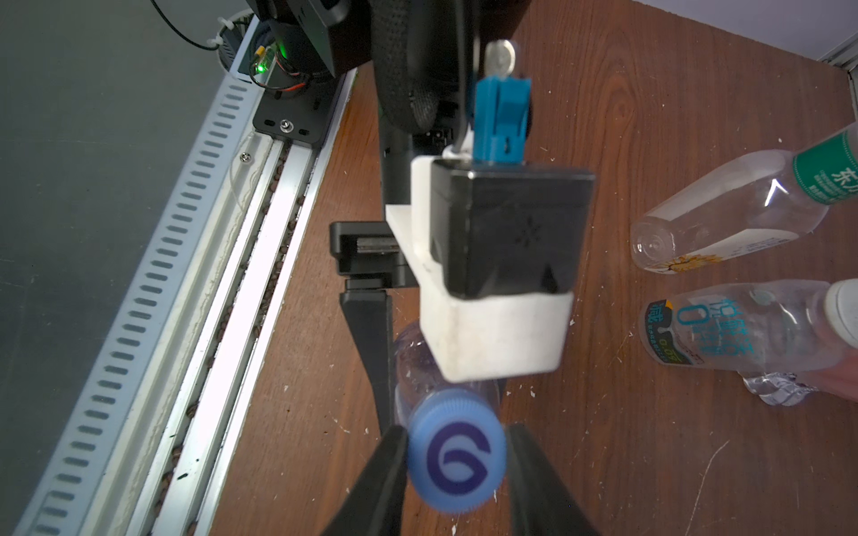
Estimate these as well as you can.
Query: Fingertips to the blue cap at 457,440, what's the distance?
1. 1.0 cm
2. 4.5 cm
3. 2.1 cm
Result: 1
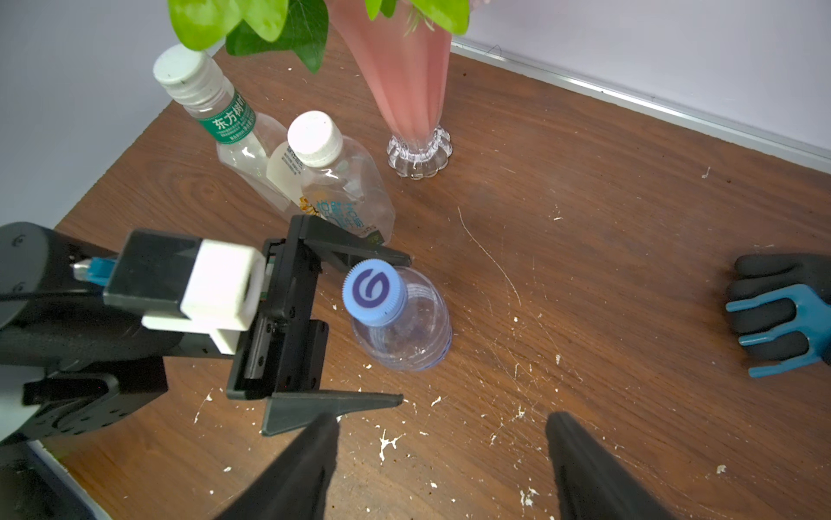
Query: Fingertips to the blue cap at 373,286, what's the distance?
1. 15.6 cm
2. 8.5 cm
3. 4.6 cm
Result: 2
